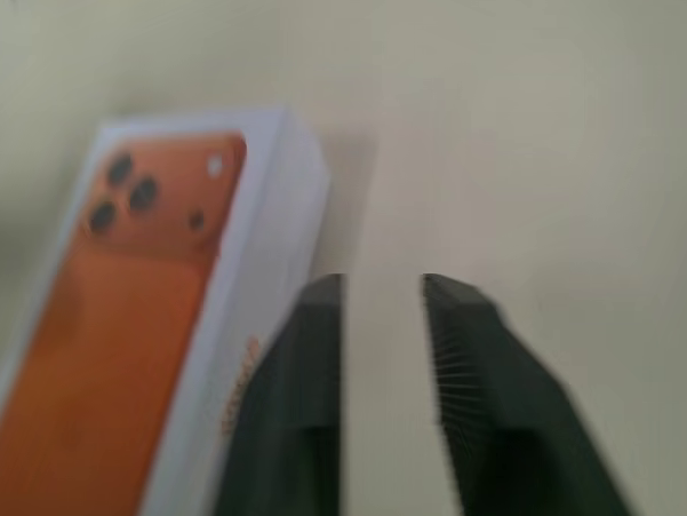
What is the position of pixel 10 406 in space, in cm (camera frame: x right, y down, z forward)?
(-10.6, 4.7, 14.2)

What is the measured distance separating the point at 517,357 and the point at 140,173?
0.140 m

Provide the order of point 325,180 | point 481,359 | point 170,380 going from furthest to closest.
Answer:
point 325,180
point 170,380
point 481,359

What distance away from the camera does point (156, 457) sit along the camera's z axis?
12.2cm

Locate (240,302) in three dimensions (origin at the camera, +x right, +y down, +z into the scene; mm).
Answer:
(-31, 13, 136)

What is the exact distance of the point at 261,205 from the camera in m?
0.143

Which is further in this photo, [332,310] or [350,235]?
[350,235]

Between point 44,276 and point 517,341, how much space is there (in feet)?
0.516

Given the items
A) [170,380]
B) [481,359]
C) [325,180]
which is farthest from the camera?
[325,180]

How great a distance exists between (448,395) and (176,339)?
87 millimetres

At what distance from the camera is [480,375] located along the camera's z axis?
0.065 metres

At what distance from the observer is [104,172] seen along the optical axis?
0.536ft

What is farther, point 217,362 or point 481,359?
point 217,362

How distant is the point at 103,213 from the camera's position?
15.8 cm

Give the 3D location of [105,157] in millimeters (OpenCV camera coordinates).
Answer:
(-88, -37, 166)

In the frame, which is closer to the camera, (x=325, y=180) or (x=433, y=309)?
(x=433, y=309)

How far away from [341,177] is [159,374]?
0.314ft

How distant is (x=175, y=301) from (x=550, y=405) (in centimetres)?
10.8

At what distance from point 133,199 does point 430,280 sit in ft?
0.371

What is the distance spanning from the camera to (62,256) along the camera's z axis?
0.157m

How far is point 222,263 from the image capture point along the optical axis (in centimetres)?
13.6

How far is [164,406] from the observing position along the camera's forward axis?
126 mm

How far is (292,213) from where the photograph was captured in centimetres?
15.8
